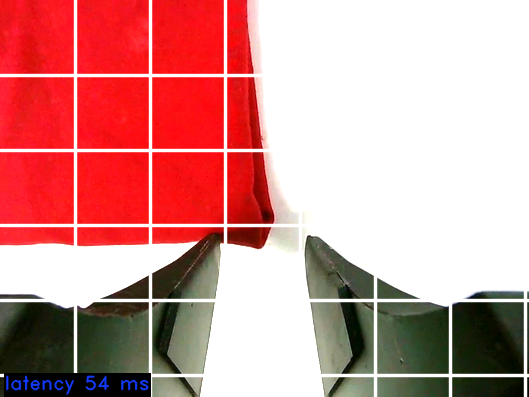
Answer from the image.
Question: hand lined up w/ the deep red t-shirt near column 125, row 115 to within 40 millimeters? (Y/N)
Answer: N

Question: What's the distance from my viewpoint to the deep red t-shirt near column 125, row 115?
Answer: Around 158 millimeters

